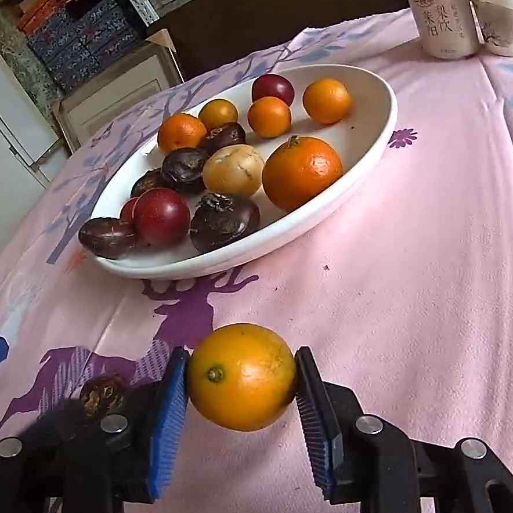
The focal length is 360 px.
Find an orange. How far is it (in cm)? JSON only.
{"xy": [242, 369], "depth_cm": 10.2}
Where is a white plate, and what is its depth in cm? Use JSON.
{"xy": [361, 137], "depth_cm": 23.2}
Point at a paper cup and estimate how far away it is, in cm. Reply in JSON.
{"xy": [509, 42], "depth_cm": 21.4}
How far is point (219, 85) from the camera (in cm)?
47.7
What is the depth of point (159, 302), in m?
0.227
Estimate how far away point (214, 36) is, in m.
1.013
